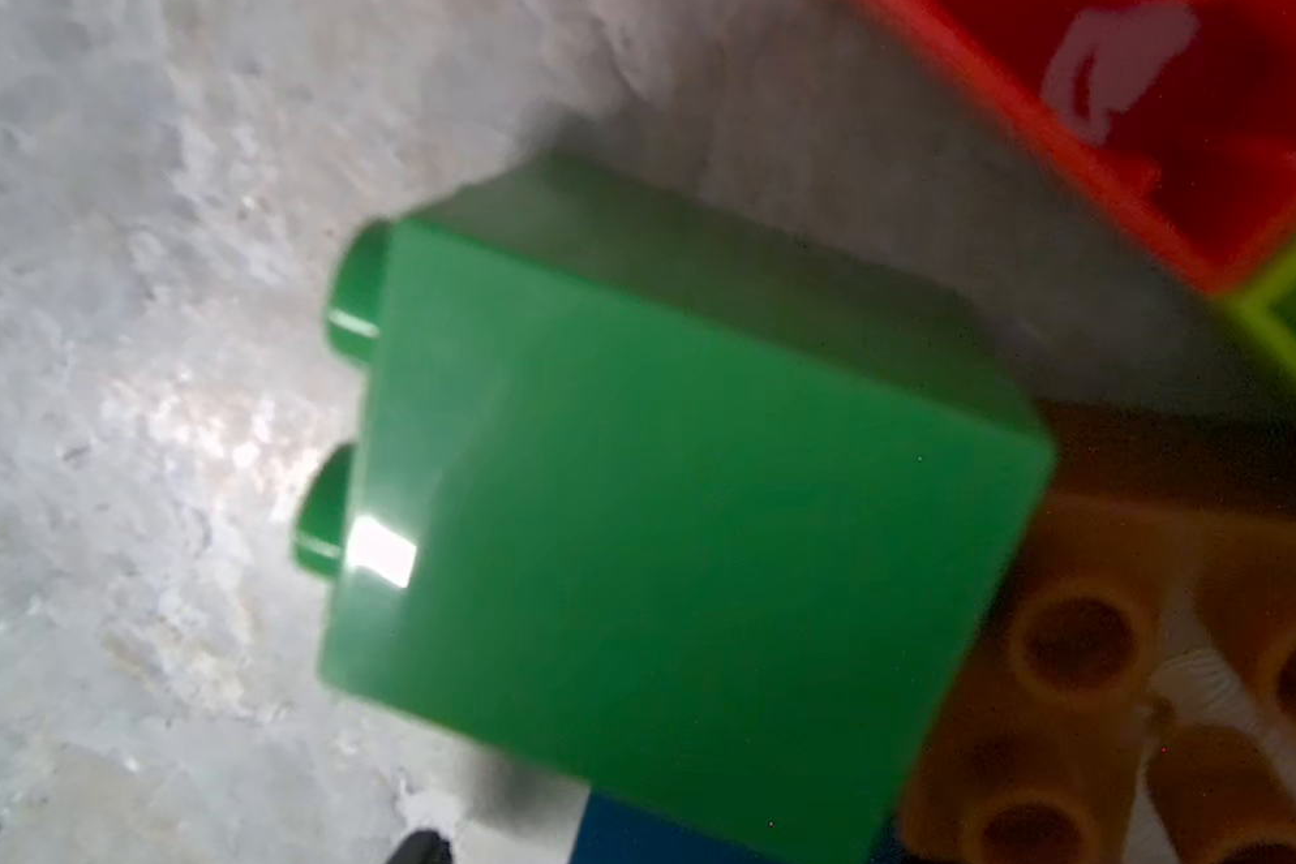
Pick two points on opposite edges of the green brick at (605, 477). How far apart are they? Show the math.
Actual size ~ 3.8 cm
Endpoints: (366, 387), (980, 620)
Size in pixels = sqrt((980 - 366)**2 + (620 - 387)**2) = 657 px
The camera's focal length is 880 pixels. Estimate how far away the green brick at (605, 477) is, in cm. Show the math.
Distance = focal length * actual size / size in pixels = 880 * 3.8 / 657 = 5.1 cm
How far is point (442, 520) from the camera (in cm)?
5.4
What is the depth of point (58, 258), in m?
0.088
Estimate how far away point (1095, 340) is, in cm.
7.6
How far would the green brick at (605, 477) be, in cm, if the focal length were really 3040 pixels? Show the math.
Distance = focal length * actual size / size in pixels = 3040 * 3.8 / 657 = 17.6 cm
